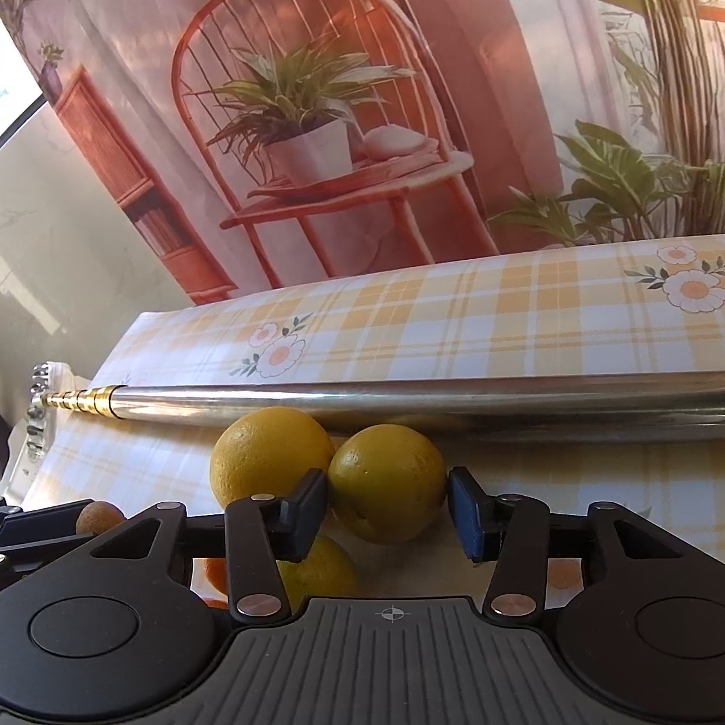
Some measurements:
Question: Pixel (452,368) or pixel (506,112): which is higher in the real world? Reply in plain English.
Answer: The one that's higher is pixel (506,112).

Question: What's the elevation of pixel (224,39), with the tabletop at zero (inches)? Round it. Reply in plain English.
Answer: Pixel (224,39) is 10 inches above the tabletop.

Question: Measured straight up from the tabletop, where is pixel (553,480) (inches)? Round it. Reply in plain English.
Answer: Relative to the tabletop, the height of pixel (553,480) is 0 inches.

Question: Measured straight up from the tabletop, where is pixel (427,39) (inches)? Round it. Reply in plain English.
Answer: Pixel (427,39) is 5 inches above the tabletop.

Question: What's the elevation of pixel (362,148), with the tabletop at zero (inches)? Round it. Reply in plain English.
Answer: Relative to the tabletop, the height of pixel (362,148) is 1 inch.

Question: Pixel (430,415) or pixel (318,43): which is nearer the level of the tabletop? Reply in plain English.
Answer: The one that's lower is pixel (430,415).

